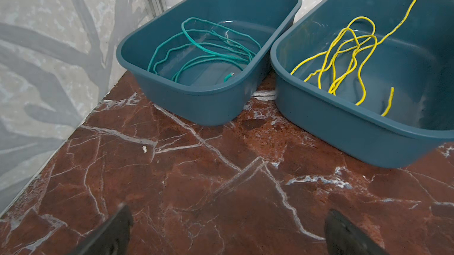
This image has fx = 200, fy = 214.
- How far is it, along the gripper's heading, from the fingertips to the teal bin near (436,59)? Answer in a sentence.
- The teal bin near (436,59) lies ahead of the gripper tips, along the gripper axis, by 195 mm.
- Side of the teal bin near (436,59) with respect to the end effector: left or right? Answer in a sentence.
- Horizontally, the teal bin near (436,59) is offset from the gripper to the right.
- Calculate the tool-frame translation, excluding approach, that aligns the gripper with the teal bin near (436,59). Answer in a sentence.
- In the gripper's frame, pointing the fingers straight at the teal bin near (436,59) calls for a shift of 278 mm to the right and 23 mm up.
